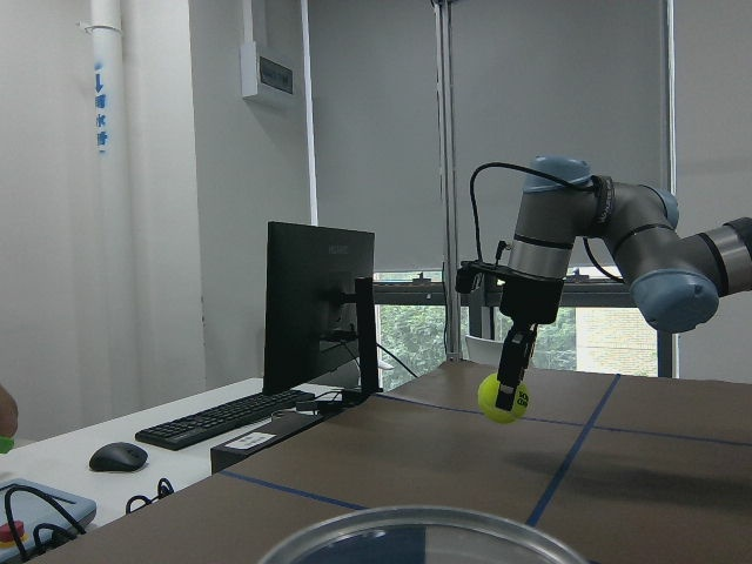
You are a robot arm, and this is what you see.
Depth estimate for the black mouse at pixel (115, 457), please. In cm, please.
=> 100.8 centimeters
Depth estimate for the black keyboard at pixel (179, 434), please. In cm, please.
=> 115.1 centimeters
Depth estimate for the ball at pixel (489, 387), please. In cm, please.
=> 72.8 centimeters
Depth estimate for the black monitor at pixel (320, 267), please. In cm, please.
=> 113.9 centimeters
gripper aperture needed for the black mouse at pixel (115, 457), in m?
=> 0.057 meters
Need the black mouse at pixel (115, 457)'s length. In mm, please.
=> 100 millimeters
